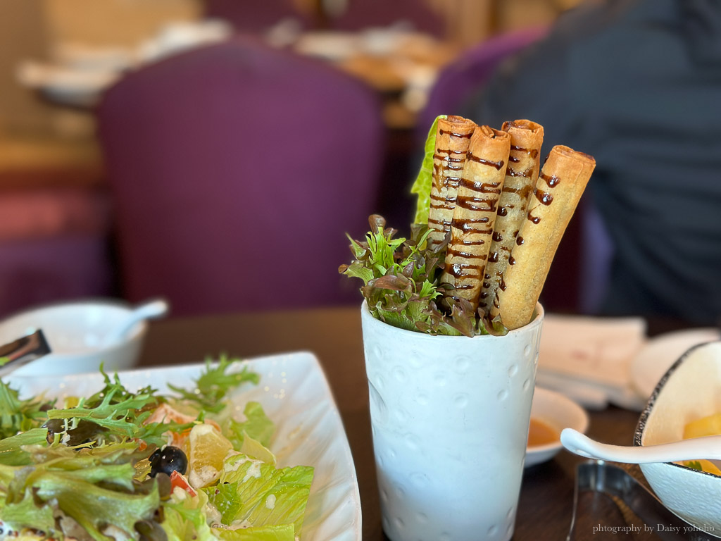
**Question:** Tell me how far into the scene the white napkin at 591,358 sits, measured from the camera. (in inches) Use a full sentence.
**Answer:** The camera sees the white napkin at 591,358 at a depth of 30.2 inches.

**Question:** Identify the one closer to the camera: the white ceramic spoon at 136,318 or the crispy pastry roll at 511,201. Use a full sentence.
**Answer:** Between the white ceramic spoon at 136,318 and the crispy pastry roll at 511,201, the one closer to the camera is the crispy pastry roll.

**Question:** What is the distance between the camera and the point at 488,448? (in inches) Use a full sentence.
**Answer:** The camera sees the point at 488,448 at a depth of 20.5 inches.

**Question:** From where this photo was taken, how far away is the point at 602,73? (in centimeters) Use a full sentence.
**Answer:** The distance from the camera to the point at 602,73 is 104.6 centimeters.

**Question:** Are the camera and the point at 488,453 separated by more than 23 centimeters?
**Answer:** Yes.

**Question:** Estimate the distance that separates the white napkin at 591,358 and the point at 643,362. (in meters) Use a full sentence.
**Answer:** The distance separating the white napkin at 591,358 and the point at 643,362 is roughly 0.047 meters.

